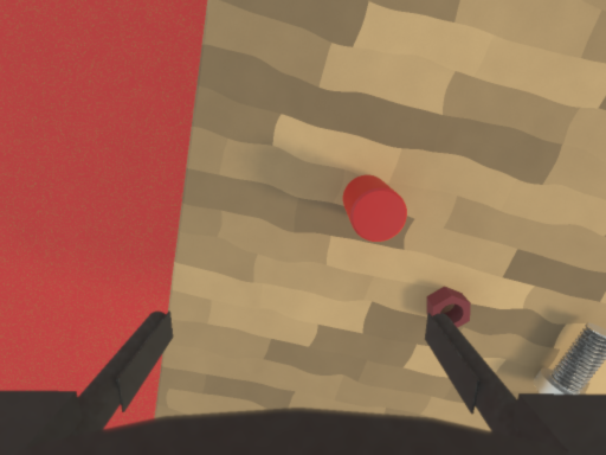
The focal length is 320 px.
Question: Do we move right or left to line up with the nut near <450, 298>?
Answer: right

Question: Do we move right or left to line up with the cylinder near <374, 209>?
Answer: right

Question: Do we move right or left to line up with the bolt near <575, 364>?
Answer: right

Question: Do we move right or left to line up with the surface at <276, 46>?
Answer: left

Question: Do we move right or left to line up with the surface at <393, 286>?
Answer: right

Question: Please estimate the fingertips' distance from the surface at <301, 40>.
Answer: roughly 15.9 centimetres

